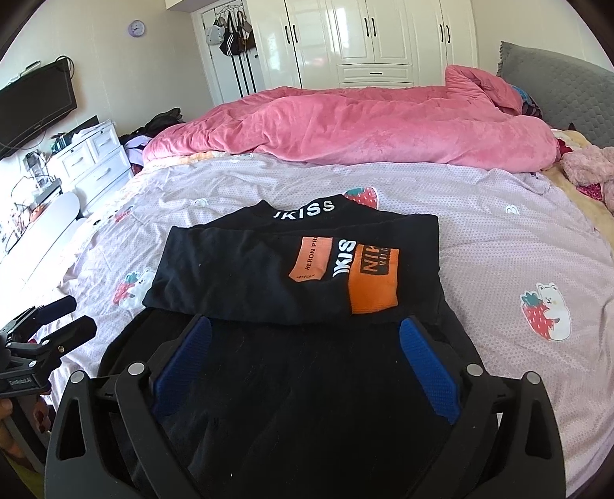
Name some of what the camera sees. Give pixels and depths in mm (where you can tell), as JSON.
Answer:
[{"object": "shirt", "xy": [268, 276], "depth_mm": 275}, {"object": "bed sheet", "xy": [485, 245], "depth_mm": 269}, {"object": "wardrobe", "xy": [367, 36]}, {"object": "quilt", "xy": [347, 131], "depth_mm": 437}]

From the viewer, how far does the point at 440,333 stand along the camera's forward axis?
195 millimetres

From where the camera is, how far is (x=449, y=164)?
408mm

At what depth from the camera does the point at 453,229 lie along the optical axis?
298 millimetres

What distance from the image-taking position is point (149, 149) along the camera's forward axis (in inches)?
34.46

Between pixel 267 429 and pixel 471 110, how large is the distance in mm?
861

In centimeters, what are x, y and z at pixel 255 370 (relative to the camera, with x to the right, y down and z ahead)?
(-4.8, 11.3, 20.2)

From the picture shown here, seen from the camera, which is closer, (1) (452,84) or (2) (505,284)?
(2) (505,284)

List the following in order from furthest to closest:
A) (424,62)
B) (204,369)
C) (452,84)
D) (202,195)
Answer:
(424,62) → (452,84) → (202,195) → (204,369)

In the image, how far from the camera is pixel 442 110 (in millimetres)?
420

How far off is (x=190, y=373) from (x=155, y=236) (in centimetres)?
42.1

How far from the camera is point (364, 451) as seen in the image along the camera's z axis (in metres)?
0.133

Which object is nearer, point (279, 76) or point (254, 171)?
point (254, 171)

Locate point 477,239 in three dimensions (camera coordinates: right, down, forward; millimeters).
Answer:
(241, -15, 279)

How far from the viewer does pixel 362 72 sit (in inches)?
77.38

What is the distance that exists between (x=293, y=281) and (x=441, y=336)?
0.167 meters

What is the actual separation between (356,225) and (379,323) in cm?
14.9

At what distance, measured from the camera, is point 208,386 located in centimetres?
18.9
